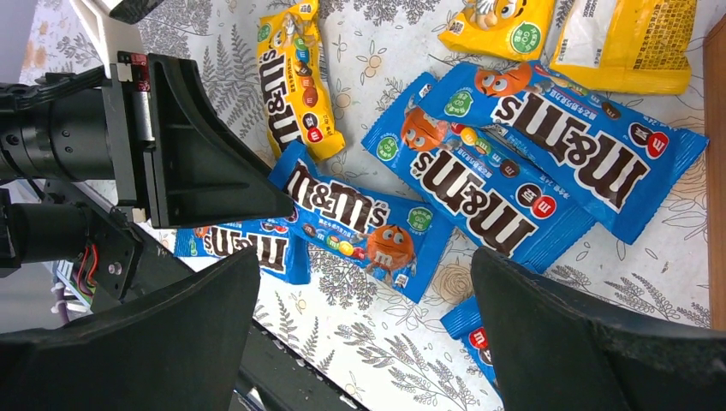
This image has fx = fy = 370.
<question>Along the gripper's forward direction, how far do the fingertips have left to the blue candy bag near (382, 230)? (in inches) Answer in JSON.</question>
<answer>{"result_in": 2.5}</answer>
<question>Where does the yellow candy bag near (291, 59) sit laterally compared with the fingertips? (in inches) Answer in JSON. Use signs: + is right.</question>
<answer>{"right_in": -2.1}</answer>
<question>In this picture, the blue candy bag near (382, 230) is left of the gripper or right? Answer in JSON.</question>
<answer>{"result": "right"}</answer>
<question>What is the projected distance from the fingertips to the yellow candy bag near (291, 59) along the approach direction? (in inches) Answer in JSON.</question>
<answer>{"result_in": 6.7}</answer>
